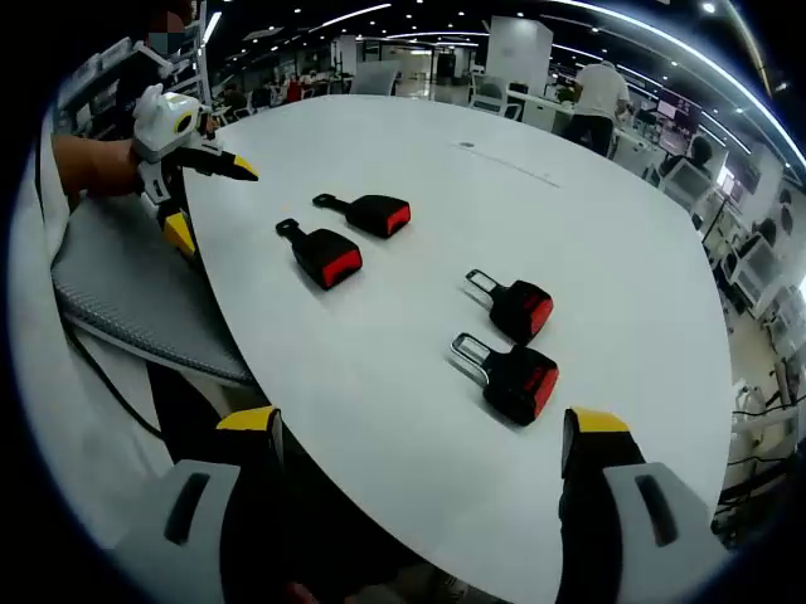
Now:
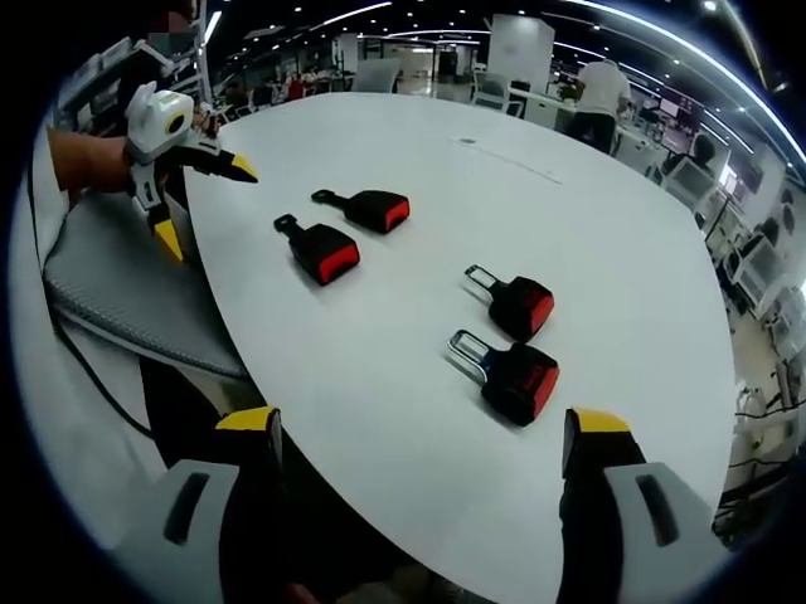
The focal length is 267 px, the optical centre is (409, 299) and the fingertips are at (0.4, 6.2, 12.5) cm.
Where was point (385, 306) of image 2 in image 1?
[388, 312]
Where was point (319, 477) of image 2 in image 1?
[323, 476]
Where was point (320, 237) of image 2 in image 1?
[322, 241]
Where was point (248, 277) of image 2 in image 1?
[253, 280]
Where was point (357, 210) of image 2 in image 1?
[358, 215]
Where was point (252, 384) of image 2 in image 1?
[257, 388]
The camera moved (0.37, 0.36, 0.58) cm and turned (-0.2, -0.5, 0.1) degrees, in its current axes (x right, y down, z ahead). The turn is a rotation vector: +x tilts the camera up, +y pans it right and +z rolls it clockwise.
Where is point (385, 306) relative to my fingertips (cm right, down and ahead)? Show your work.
Same point in image 1: (388, 312)
Lens distortion: small
Without the rotation = (388, 312) rotated by (0.2, 0.5, -0.1) degrees = (390, 311)
Shift in x = 390 - 385 = 5 px, too small to triangulate
Depth ~ 24.7 cm
Right of the camera = (x - centre x) * depth / focal length = (385 - 409) * 24.7 / 267 = -2.2 cm
Down from the camera = (y - centre y) * depth / focal length = (306 - 299) * 24.7 / 267 = 0.6 cm
Offset = (right, down, depth) - fingertips = (-2.2, 0.6, 24.7) - (0.4, 6.2, 12.5) = (-2.6, -5.6, 12.2) cm
Between the fingers? no
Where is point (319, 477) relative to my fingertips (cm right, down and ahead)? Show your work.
Same point in image 1: (323, 476)
Lens distortion: too large to triangulate
Depth ~ 14.6 cm
Right of the camera ~ -6.2 cm
Down from the camera ~ 12.2 cm
Offset = (right, down, depth) - fingertips = (-6.2, 12.2, 14.6) - (0.4, 6.2, 12.5) = (-6.6, 6.0, 2.1) cm
Between the fingers? no
